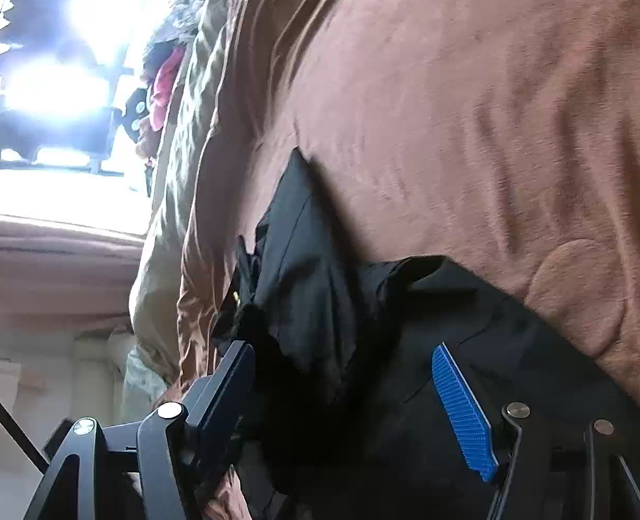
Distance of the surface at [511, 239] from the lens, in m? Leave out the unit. 0.152
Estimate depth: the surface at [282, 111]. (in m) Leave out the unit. 0.472
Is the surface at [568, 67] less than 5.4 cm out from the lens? No.
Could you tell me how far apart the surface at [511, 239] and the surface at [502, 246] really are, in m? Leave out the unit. 0.007
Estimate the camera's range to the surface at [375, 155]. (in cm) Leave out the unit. 26.9
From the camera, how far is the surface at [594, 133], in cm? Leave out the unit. 10.8
